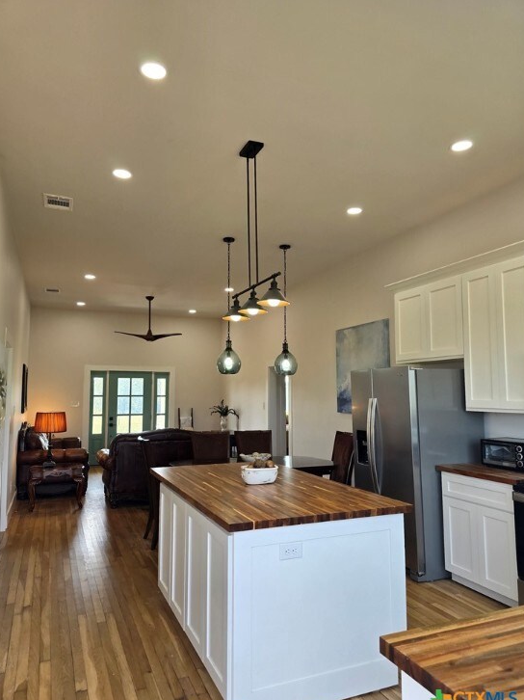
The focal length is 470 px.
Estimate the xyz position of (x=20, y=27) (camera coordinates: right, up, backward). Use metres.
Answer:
(-1.14, 1.53, -2.21)

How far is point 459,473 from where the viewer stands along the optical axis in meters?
3.63

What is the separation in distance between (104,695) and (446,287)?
12.1ft

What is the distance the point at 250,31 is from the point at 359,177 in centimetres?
178

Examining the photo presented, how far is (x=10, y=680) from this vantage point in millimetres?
2376

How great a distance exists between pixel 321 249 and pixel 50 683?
4.74 metres

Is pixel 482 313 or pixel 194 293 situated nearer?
pixel 482 313

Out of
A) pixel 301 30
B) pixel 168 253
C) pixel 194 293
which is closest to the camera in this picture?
pixel 301 30

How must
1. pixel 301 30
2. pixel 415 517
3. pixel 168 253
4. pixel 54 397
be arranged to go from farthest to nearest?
1. pixel 54 397
2. pixel 168 253
3. pixel 415 517
4. pixel 301 30

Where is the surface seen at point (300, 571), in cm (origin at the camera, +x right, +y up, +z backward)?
(18, -104, -219)

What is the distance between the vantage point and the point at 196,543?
8.30 ft

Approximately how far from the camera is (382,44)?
92.0 inches

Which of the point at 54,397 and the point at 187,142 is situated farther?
the point at 54,397

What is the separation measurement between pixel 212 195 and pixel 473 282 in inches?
90.8

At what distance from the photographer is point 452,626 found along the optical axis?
103 cm

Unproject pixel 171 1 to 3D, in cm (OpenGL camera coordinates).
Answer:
(-39, 152, -204)

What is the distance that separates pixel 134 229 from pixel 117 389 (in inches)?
230

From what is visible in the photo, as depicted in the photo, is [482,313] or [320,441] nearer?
[482,313]

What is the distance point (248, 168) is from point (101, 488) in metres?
5.93

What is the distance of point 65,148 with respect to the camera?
10.8ft

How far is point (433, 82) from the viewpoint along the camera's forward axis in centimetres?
263

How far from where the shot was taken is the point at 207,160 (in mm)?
3489

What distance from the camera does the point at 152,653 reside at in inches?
103
